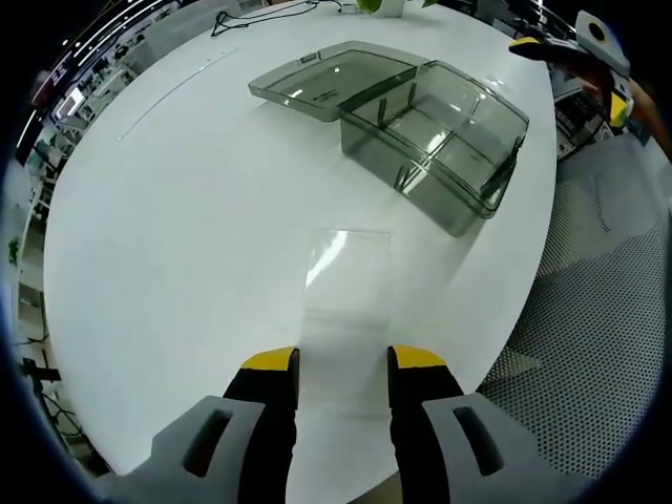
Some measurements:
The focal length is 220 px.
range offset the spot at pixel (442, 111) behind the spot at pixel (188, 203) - 3.1 cm
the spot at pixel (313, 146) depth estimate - 16.6 cm
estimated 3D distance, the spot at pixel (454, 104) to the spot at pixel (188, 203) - 28.7 cm
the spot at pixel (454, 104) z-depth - 18.4 cm
